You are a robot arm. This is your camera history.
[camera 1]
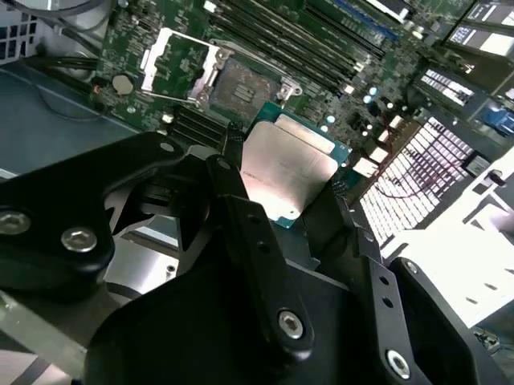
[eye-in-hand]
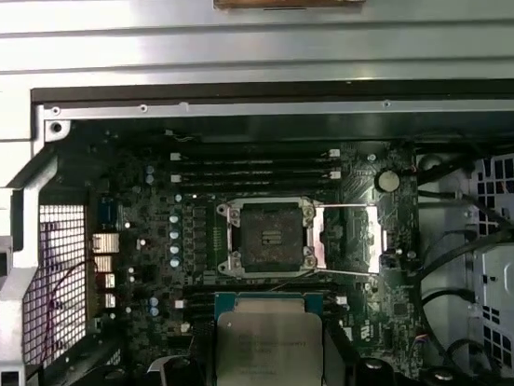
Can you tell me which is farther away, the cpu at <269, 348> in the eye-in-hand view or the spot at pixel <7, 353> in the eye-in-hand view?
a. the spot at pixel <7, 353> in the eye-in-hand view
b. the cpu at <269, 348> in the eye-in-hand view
a
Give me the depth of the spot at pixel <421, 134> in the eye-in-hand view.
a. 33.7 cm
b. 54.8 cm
a
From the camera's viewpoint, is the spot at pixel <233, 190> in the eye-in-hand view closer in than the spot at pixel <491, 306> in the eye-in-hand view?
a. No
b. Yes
a
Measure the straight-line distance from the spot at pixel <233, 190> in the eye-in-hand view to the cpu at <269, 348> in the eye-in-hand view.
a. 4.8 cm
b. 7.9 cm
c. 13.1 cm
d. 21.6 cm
d
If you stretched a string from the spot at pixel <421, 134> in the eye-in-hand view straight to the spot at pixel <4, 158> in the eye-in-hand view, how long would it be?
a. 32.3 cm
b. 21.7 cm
a
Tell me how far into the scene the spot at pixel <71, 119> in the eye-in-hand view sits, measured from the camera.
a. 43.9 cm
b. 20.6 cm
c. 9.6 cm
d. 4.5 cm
b
